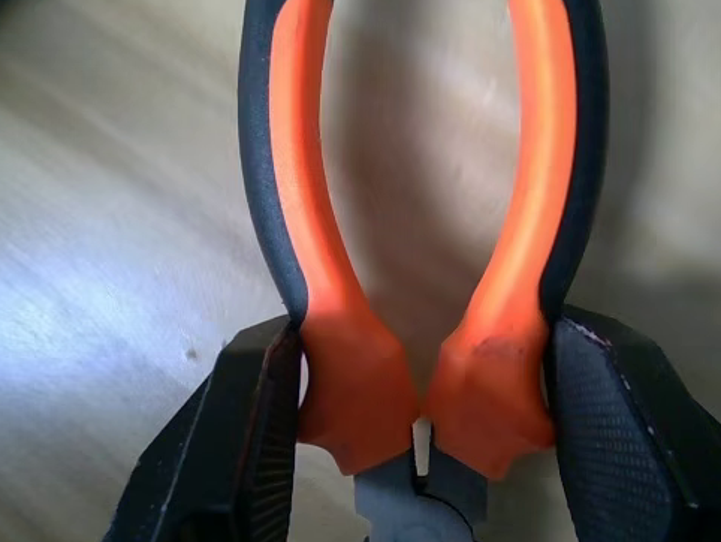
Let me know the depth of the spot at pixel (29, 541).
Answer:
13 cm
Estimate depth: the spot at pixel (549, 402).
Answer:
9 cm
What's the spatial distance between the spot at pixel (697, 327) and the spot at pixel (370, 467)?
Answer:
7 cm
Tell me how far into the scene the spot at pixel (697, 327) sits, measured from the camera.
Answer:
11 cm
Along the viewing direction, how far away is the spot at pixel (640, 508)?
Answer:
6 cm
